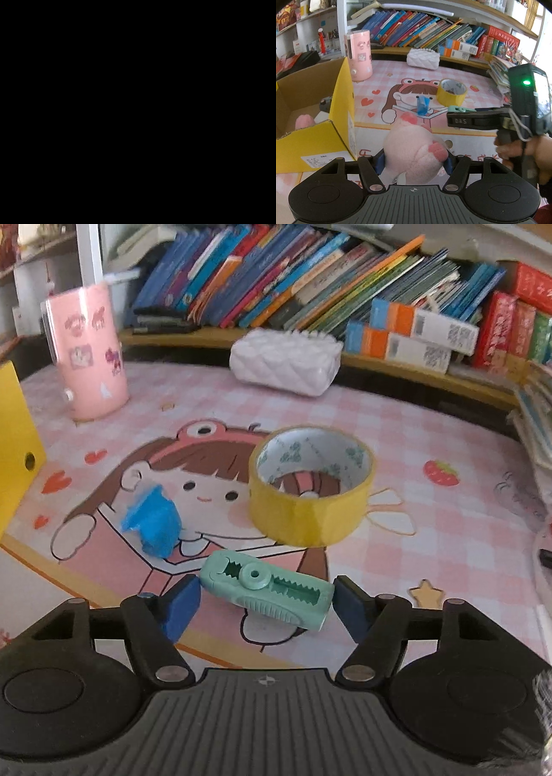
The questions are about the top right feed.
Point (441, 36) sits 0.492 meters from the camera.
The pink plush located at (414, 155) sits 0.109 meters from the camera.
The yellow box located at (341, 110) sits 0.173 meters from the camera.
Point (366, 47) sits 0.321 meters from the camera.
